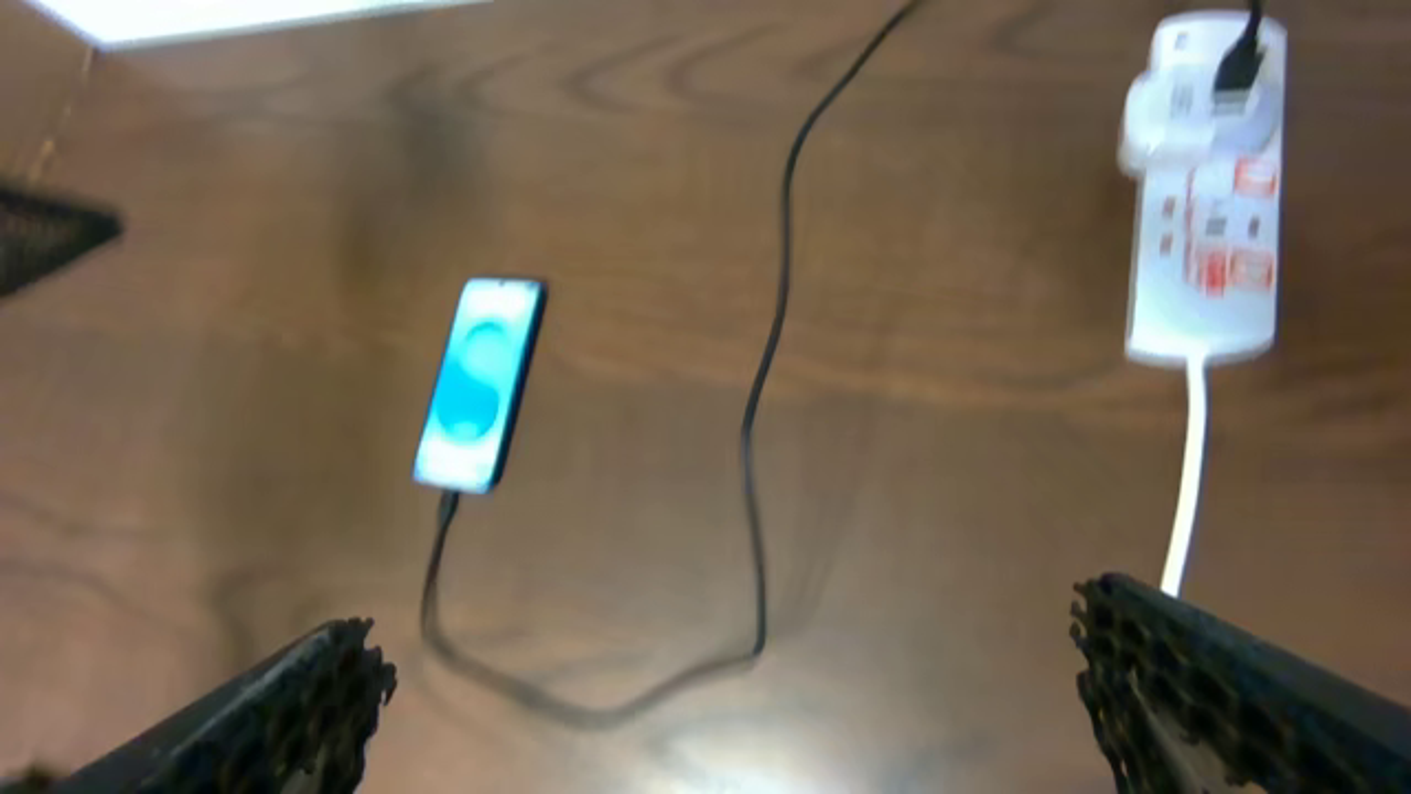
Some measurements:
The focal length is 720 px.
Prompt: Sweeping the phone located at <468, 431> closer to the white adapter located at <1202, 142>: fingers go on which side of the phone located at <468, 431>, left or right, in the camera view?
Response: Left.

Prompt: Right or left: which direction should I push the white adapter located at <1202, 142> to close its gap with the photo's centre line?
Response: Left.

